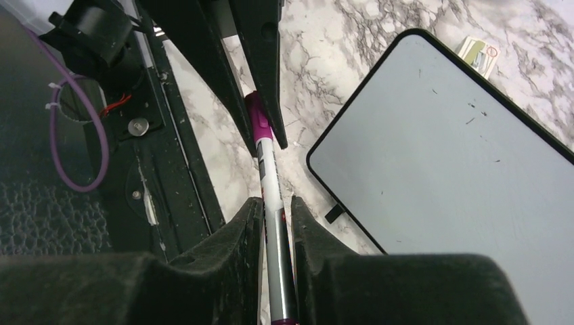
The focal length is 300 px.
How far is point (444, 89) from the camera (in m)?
0.259
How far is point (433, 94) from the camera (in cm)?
26.6
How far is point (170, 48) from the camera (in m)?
0.476
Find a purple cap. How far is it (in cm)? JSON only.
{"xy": [262, 128], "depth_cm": 16.8}
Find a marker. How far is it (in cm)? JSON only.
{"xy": [279, 271], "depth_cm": 12.1}
